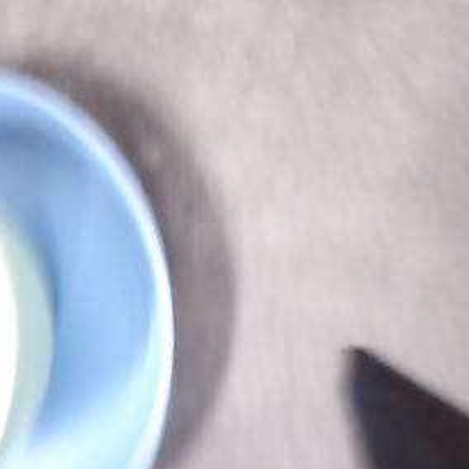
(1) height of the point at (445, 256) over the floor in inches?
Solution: About 0.0 inches.
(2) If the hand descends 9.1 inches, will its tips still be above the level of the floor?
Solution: No.
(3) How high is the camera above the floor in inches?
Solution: About 9.3 inches.
